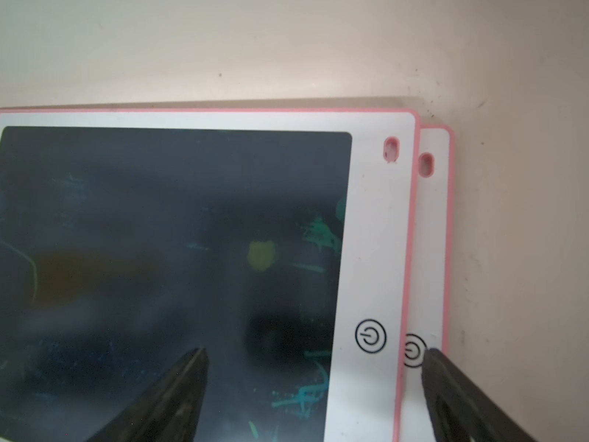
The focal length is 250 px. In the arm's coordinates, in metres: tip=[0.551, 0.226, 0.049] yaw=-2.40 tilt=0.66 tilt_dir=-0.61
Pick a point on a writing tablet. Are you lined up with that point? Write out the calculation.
Writing tablet: pixel (168, 232)
Going straight down, the gripper lands at: (318, 355)
Gap right in the picture ≈ -0.076 m
Gap up in the picture ≈ 0.049 m
Picture right, in the arm's axes = (cos(yaw), sin(yaw)) = (cos(-2.40), sin(-2.40)) = (-0.737, -0.675)
Picture up, in the arm's axes = (-sin(yaw), cos(yaw)) = (0.675, -0.737)
Move = gap right × picture right + gap up × picture up = -0.076 × (-0.737, -0.675) + 0.049 × (0.675, -0.737) = (0.089, 0.015) m
Target = tip + move = (0.551, 0.226) + (0.089, 0.015) = (0.640, 0.241) m
Distance to move = √(0.089² + 0.015²) = 0.090 m
Lined up (within 0.02 m)? 0.090 ≥ 0.02, so no
